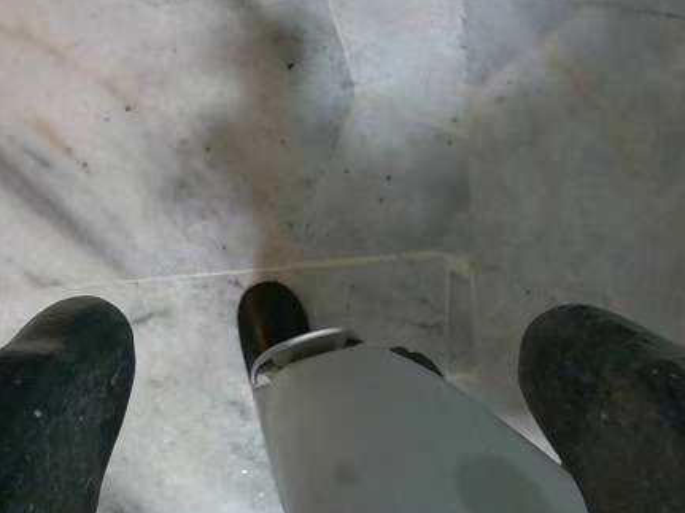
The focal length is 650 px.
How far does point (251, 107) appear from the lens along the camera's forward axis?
64.8 cm

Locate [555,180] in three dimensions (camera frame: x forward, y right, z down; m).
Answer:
(0.674, 0.213, -0.077)

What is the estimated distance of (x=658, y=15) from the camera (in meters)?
0.682

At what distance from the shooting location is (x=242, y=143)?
2.122 ft

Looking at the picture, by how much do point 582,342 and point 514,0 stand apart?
647mm

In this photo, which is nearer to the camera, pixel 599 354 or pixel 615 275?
pixel 599 354

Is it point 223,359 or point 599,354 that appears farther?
point 223,359

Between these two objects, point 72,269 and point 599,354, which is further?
point 72,269

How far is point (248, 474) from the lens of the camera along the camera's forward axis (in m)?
0.640

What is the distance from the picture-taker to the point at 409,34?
65.3 centimetres

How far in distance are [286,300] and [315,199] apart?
10.8 cm

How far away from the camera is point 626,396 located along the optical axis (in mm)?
77

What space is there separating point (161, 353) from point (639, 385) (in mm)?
605

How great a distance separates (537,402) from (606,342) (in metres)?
0.020

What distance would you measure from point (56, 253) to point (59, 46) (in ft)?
0.657

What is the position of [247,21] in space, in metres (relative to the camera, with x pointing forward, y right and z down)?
(0.628, -0.094, -0.230)

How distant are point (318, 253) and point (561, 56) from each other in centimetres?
31.4

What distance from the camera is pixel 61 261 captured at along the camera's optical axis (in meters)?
0.621

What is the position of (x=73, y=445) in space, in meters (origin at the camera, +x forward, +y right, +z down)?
(0.072, -0.031, 0.022)

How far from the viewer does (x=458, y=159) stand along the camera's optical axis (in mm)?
662

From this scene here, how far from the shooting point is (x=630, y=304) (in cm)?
68.8
